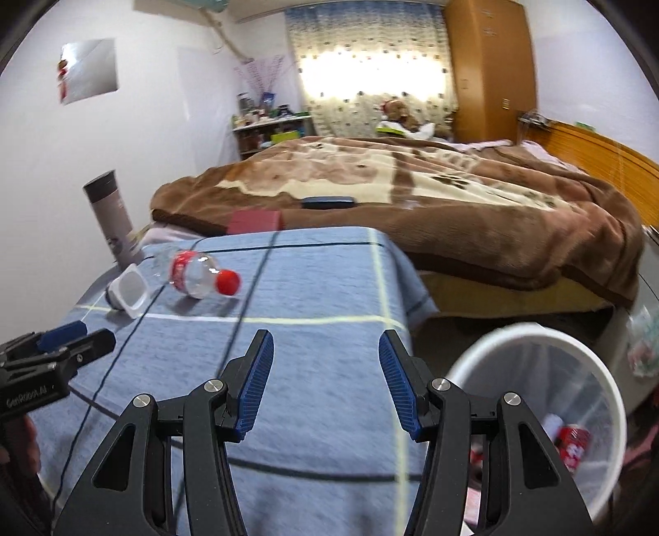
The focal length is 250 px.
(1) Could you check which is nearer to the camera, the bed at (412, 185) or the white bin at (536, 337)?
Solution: The white bin.
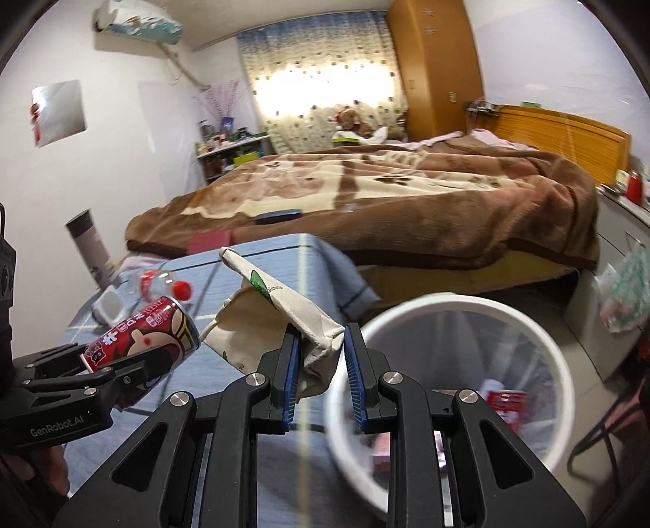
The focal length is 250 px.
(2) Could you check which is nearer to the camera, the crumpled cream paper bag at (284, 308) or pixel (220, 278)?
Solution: The crumpled cream paper bag at (284, 308).
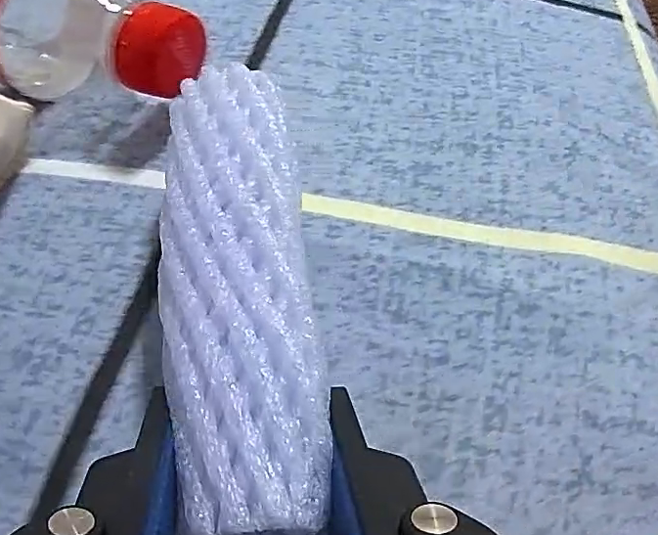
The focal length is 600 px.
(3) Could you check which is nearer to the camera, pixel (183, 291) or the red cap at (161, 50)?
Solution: Pixel (183, 291).
